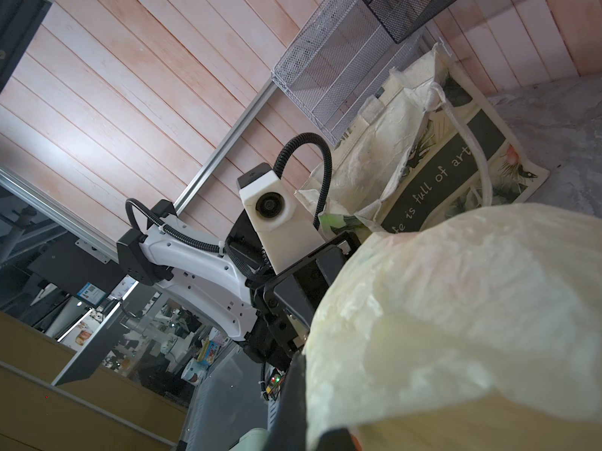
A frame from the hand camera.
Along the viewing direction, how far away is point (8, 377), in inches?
73.1 inches
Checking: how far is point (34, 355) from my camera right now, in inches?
80.3 inches
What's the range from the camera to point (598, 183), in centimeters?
31.0 centimeters
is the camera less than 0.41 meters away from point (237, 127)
No
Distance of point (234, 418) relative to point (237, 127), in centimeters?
71.2 centimeters
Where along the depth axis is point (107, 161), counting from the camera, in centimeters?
74.0 centimeters
